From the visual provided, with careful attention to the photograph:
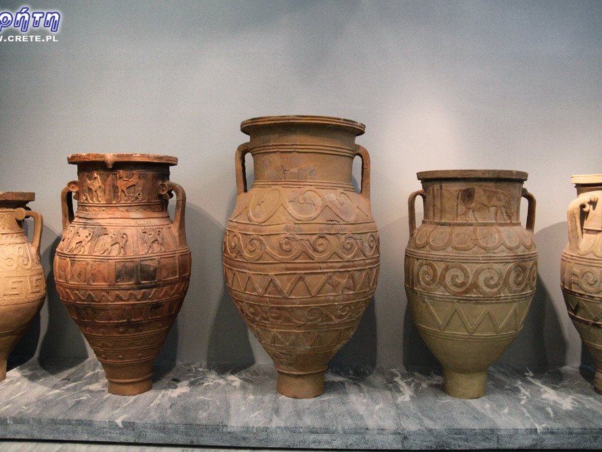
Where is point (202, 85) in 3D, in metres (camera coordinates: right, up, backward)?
(-0.52, 0.75, -2.54)

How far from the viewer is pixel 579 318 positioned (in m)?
2.15

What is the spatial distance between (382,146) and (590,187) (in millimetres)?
999

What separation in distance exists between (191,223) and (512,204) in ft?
5.29

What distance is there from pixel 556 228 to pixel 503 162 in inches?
18.4

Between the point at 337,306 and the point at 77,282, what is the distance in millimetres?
1121

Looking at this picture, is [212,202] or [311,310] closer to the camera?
[311,310]

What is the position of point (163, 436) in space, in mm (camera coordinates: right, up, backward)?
(-559, -855, -1944)

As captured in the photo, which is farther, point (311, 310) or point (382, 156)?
point (382, 156)

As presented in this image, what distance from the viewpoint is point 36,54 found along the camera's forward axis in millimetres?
2599

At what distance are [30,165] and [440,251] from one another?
2.22 m

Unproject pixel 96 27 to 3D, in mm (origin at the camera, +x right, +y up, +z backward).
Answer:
(-1091, 1060, -2557)

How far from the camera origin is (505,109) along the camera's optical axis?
250 cm

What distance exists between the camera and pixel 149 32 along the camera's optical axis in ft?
8.32

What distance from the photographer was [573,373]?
8.00ft

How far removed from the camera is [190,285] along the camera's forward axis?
2601 mm

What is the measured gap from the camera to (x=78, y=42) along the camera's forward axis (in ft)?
8.44

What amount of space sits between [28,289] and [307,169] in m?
1.44

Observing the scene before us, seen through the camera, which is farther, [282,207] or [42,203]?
[42,203]

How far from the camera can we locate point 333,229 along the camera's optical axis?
1938mm

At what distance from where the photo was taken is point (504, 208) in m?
2.06
